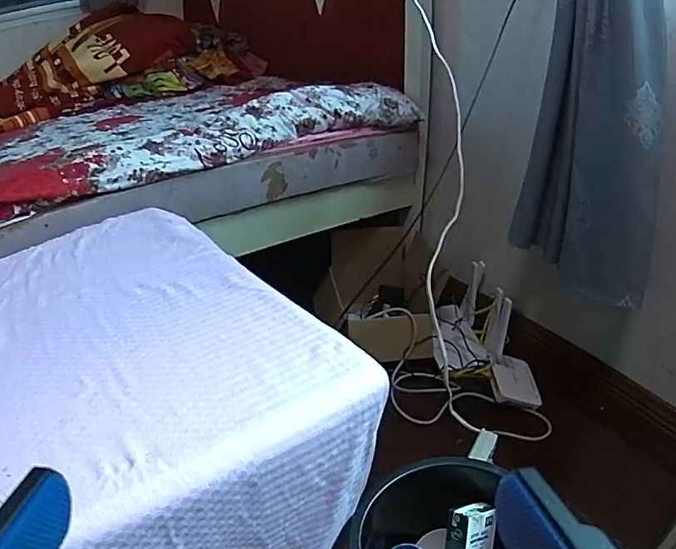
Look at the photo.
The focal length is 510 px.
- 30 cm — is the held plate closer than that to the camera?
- Held plate not found
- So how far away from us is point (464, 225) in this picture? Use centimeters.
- 126.6 cm
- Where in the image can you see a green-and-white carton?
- (469, 544)
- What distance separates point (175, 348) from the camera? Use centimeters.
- 45.7 cm
